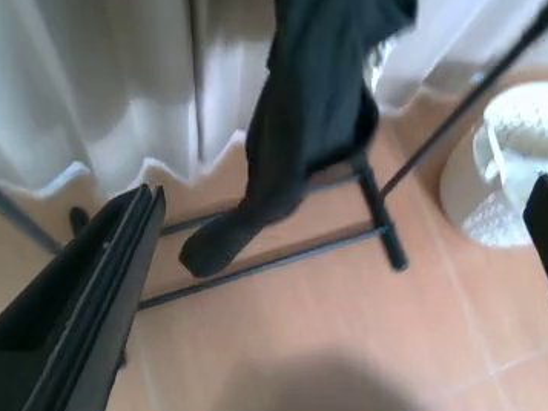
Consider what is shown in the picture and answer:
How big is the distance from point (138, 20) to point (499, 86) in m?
1.166

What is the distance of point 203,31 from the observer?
0.880m

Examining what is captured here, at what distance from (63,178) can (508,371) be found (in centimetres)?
126.6

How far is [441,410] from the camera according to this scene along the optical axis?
1237 millimetres

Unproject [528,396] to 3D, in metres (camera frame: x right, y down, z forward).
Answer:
(0.676, 0.508, 1.269)

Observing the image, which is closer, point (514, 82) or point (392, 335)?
point (392, 335)

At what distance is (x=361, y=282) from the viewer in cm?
133.1

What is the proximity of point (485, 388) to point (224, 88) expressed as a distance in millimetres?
1004

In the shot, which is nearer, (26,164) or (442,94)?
(26,164)

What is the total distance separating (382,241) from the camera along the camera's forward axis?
1.374m

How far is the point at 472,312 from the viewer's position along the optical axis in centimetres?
133.3

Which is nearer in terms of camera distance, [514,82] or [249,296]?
[249,296]

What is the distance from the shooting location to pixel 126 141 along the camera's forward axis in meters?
1.214

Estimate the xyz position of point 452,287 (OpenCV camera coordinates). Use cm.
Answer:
(49.2, 22.7, 135.1)

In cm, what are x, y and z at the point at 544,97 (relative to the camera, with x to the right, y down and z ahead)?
(70.5, -28.3, 126.8)

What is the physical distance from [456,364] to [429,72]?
0.784 metres

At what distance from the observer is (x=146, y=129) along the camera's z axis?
3.998 ft

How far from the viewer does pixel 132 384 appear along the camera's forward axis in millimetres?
1196

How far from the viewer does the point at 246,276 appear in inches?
51.44

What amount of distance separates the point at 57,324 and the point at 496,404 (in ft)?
4.483

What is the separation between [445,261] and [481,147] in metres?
0.366
